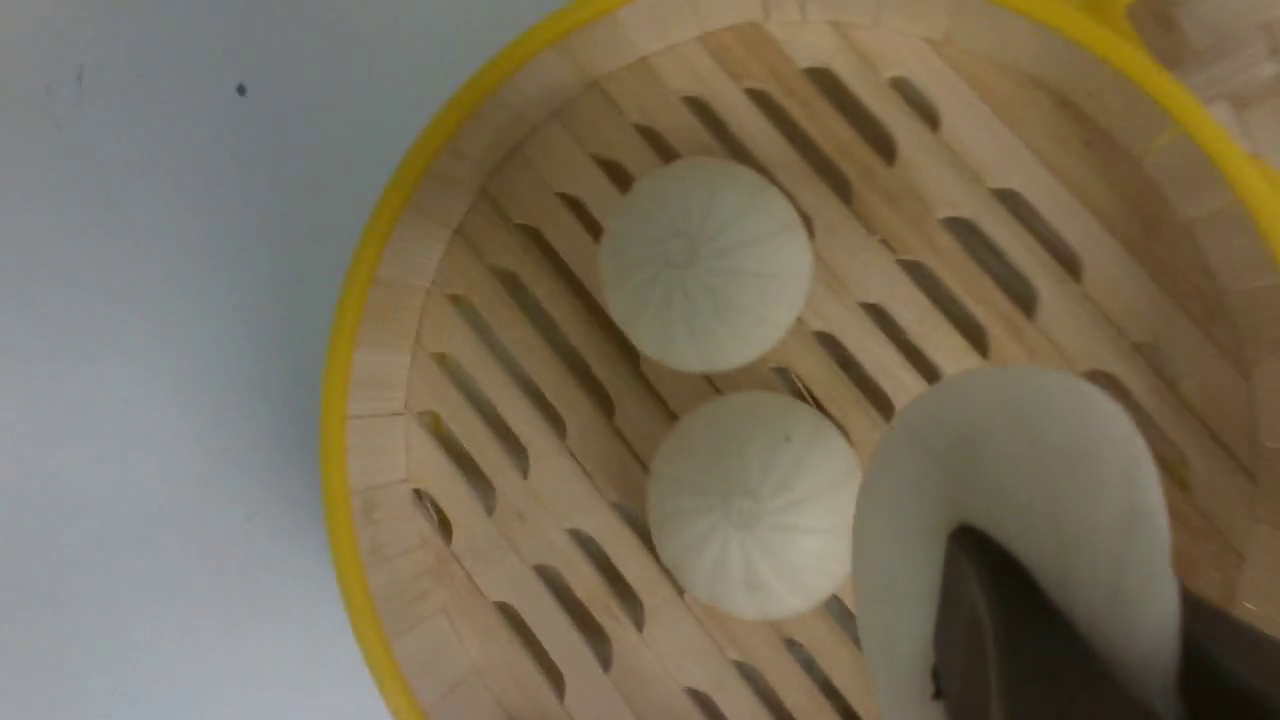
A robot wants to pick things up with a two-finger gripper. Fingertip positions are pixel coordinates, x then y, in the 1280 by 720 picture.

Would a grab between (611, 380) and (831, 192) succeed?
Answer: Yes

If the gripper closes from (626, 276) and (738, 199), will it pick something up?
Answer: No

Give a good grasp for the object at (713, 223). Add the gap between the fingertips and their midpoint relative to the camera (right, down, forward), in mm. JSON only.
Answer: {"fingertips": [[591, 355], [828, 194]], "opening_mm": 72, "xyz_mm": [13, -26, 231]}

